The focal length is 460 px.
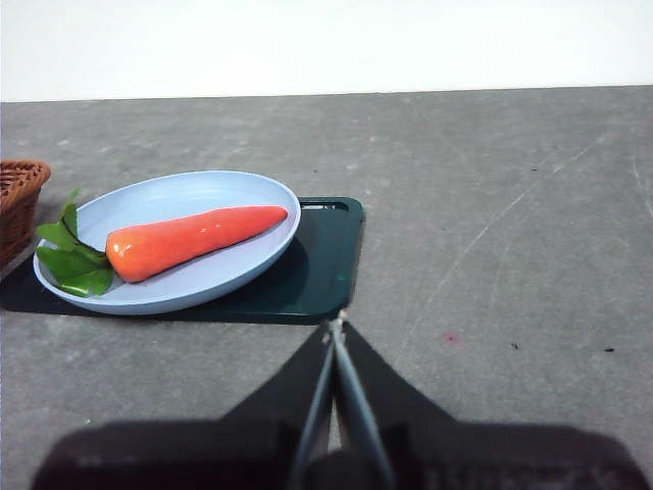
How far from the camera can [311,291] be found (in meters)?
0.321

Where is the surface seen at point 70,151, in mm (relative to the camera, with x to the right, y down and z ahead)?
(-341, -119, 598)

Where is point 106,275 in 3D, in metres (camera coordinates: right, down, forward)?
(-0.159, 0.022, 0.322)

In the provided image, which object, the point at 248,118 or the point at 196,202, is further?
the point at 248,118

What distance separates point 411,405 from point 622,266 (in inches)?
12.08

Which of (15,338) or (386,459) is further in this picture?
(15,338)

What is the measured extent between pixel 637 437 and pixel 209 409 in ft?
0.709

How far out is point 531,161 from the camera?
0.475 metres

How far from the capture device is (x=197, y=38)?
0.717 meters

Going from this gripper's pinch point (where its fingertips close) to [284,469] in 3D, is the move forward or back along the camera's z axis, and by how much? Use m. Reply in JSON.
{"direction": "back", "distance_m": 0.060}

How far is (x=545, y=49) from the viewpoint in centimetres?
65.2

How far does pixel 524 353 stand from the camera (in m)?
0.268

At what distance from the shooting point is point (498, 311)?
11.74 inches

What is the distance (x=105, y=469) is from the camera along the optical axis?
52 millimetres

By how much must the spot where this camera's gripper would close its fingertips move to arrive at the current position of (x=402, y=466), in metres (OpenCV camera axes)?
(0.008, -0.001, -0.063)

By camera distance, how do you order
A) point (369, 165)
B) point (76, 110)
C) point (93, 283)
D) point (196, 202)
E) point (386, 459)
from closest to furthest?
1. point (386, 459)
2. point (93, 283)
3. point (196, 202)
4. point (369, 165)
5. point (76, 110)

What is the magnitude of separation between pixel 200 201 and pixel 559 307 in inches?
12.29

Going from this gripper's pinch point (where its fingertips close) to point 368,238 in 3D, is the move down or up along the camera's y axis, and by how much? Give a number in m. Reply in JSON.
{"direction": "up", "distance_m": 0.034}

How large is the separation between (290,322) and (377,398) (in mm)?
222

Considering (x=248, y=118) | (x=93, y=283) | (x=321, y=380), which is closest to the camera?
(x=321, y=380)

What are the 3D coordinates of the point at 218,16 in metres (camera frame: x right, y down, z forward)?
(-0.174, -0.341, 0.695)

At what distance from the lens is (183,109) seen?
2.363 feet

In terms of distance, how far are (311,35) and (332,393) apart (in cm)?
67.4

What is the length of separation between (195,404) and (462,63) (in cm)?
61.2

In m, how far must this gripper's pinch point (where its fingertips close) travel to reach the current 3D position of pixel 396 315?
0.185

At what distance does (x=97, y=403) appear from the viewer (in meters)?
0.262

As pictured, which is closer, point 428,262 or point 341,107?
point 428,262
